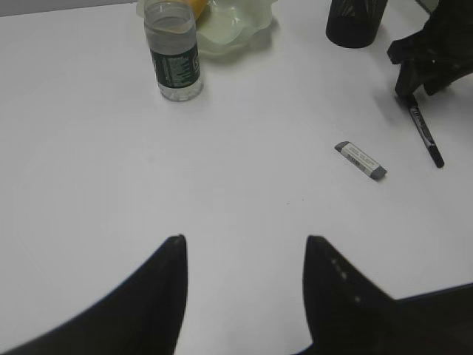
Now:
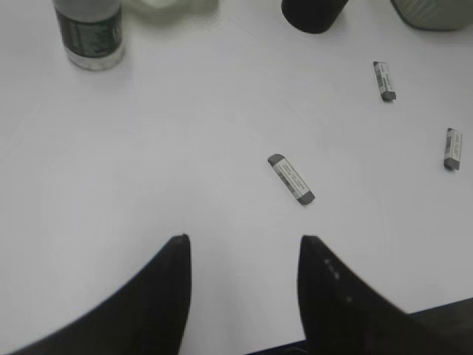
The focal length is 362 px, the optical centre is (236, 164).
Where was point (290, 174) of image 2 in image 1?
[358, 154]
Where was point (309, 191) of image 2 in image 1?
[379, 166]
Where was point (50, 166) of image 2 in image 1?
[154, 169]
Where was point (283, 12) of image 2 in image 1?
[328, 37]
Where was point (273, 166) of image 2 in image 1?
[341, 150]
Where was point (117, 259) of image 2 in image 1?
[213, 232]
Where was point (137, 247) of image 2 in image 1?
[229, 222]
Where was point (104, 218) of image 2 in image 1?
[199, 202]
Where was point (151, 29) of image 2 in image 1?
[221, 67]
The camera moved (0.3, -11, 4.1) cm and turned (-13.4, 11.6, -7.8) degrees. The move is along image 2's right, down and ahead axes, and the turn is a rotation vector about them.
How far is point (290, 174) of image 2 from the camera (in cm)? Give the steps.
Match in image 1: (358, 154)
Lens distortion: small
Corrected for the turn = (358, 154) rotated by (13.4, -11.6, 7.8) degrees = (289, 81)
Disparity in y = 81 - 174 = -93 px
Pixels from centre = 81 - 164 = -83 px
Depth = (focal length * move down - pixels from centre * move ahead) / disparity = (362 * (-11) - (-83) * 4.1) / (-93) = (-3982 - (-340.3)) / (-93) = -3641.7 / (-93) = 39.2 cm
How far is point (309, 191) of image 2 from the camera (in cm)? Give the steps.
Match in image 1: (379, 166)
Lens distortion: small
Corrected for the turn = (379, 166) rotated by (13.4, -11.6, 7.8) degrees = (306, 96)
Disparity in y = 96 - 191 = -95 px
Pixels from centre = 96 - 164 = -68 px
Depth = (focal length * move down - pixels from centre * move ahead) / disparity = (362 * (-11) - (-68) * 4.1) / (-95) = (-3982 - (-278.8)) / (-95) = -3703.2 / (-95) = 39.0 cm
